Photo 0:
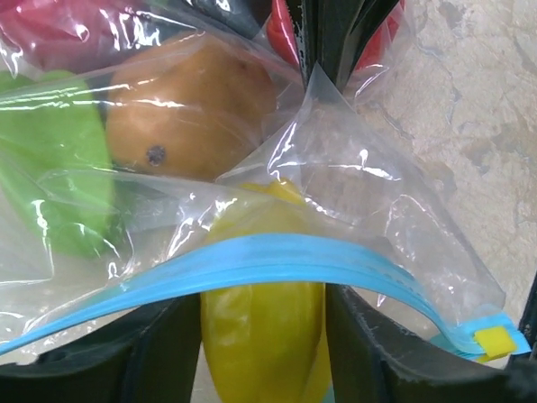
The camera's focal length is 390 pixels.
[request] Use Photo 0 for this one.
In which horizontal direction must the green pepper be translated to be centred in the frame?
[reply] right
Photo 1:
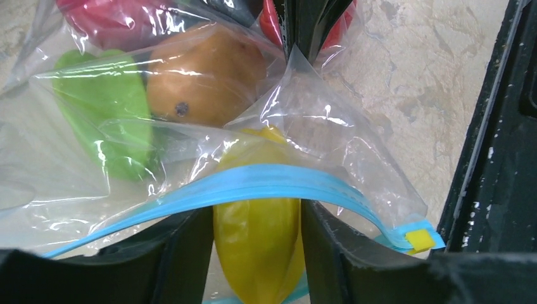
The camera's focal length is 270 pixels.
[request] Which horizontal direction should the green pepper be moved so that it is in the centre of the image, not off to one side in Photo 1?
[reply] right
